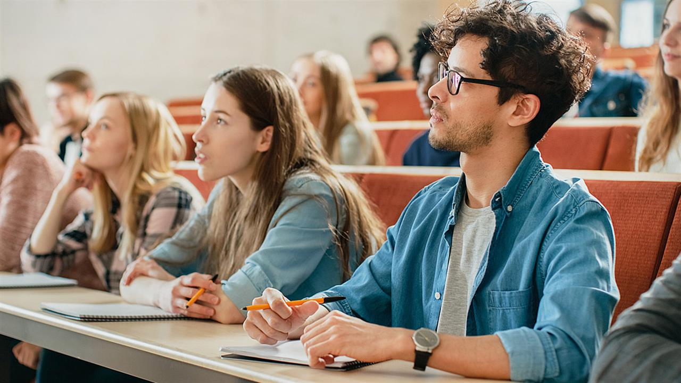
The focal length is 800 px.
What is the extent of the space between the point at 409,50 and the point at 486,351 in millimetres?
2206

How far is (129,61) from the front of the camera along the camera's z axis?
631cm

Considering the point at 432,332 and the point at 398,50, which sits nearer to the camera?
the point at 432,332

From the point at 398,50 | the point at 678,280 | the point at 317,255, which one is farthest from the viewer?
the point at 398,50

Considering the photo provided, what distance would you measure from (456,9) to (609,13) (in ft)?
24.1

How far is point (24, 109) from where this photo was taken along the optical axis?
9.75 ft

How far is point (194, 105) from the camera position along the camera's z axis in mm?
5984

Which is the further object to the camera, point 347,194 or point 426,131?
point 426,131

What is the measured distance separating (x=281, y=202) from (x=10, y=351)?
83 centimetres

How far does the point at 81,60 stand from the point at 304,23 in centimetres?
222

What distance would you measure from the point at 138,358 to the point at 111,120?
3.92 feet

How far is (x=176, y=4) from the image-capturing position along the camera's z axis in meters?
6.52

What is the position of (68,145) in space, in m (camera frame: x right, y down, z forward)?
(-1.45, -0.25, 4.30)

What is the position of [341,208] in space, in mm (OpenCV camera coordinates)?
(3, 40, 1874)

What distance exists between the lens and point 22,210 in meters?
2.65

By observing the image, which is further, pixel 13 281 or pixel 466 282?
pixel 13 281

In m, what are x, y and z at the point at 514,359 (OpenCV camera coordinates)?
(0.24, 0.23, 1.11)

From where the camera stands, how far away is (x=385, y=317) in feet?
5.09

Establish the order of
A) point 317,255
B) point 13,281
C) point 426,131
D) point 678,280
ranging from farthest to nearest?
point 426,131, point 13,281, point 317,255, point 678,280

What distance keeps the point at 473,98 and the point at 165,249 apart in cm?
100

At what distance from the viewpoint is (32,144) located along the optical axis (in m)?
2.89

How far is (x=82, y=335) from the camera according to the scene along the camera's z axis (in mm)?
1528

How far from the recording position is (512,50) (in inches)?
53.3
